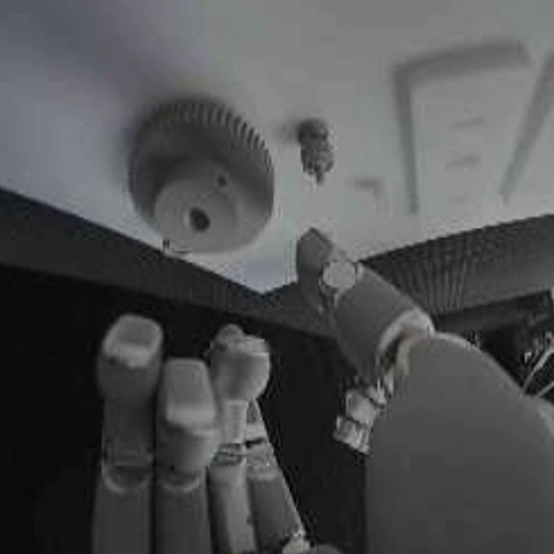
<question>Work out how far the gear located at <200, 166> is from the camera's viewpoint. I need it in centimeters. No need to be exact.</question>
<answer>11 centimeters</answer>
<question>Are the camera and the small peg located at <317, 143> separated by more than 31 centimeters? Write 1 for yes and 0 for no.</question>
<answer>0</answer>
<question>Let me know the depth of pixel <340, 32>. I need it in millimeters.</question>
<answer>90 millimeters</answer>
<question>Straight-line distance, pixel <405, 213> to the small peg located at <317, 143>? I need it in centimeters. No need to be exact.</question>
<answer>11 centimeters</answer>
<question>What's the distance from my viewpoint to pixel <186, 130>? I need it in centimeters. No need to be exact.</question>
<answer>10 centimeters</answer>
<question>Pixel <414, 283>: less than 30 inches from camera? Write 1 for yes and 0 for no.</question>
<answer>1</answer>
